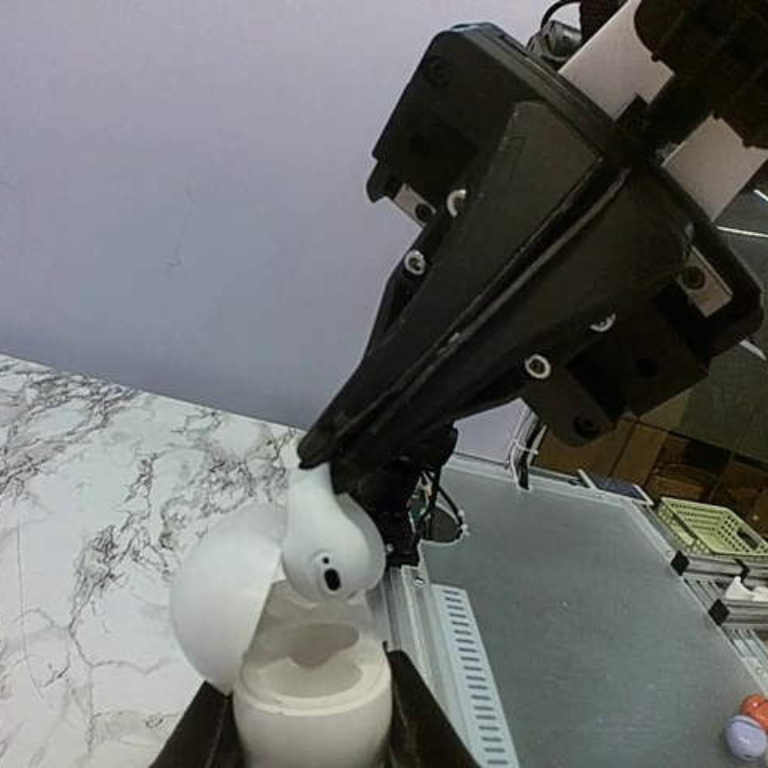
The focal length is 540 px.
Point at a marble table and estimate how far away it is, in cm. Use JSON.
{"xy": [29, 464], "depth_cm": 49.4}
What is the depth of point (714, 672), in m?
0.42
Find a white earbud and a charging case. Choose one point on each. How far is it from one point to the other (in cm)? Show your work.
White earbud: pixel (324, 543), depth ≈ 7.6 cm
Charging case: pixel (308, 680), depth ≈ 6.8 cm
Gap across the image ≈ 1.9 cm
Depth gap = 7.6 - 6.8 = 0.8 cm
Distance = √(gap across the image² + depth gap²) = √(1.9² + 0.8²) = 2.1 cm
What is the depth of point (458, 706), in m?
0.35
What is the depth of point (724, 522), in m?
1.05
